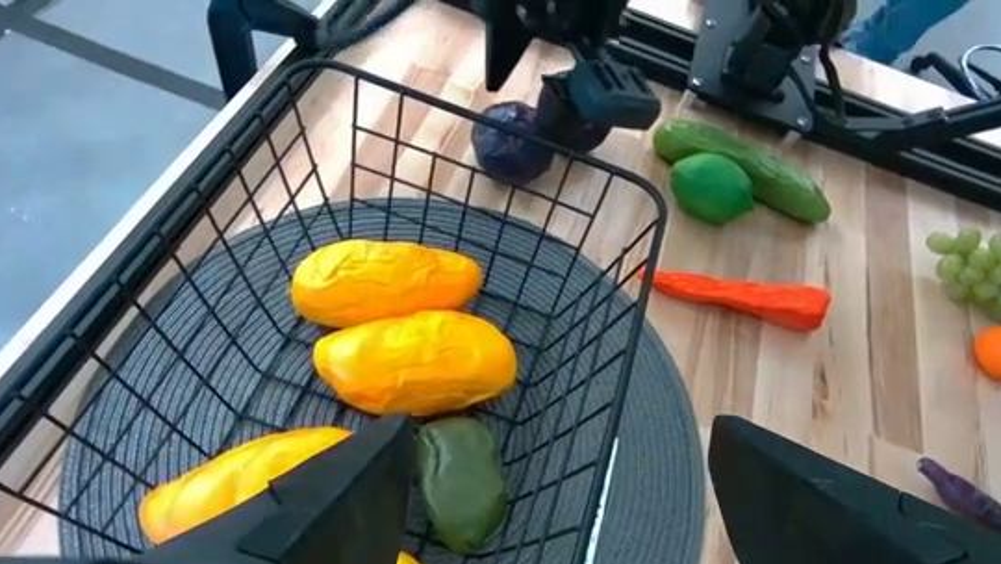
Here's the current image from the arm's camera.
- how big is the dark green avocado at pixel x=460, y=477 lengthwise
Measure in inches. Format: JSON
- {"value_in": 2.7}
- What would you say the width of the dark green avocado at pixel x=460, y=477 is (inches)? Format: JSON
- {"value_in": 1.7}
